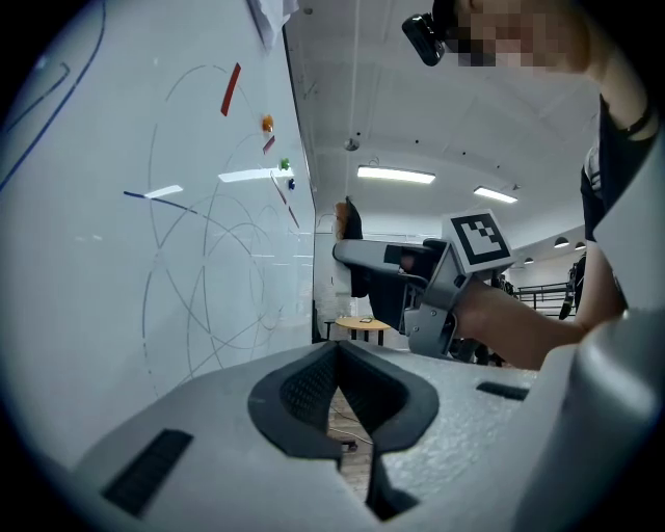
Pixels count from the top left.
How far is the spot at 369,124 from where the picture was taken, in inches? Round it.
80 inches.
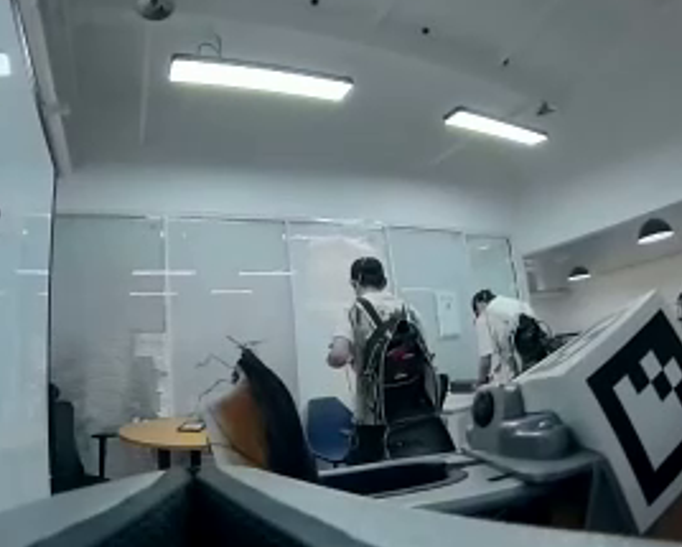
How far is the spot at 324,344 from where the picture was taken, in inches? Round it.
138 inches.
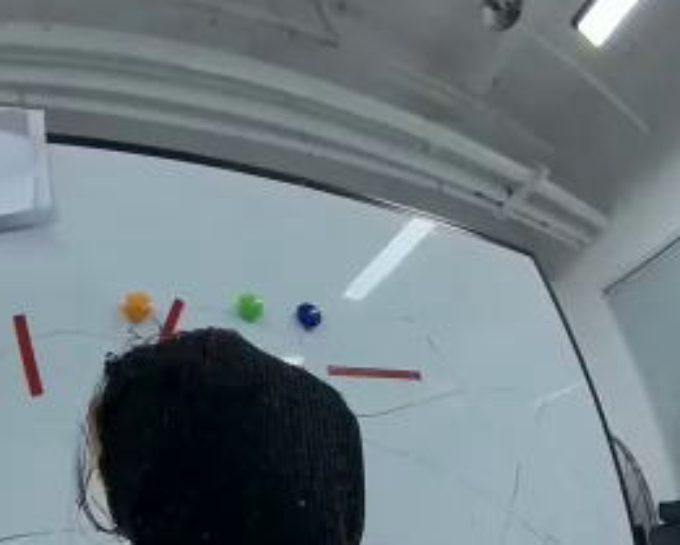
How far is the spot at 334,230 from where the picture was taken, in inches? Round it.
22 inches.
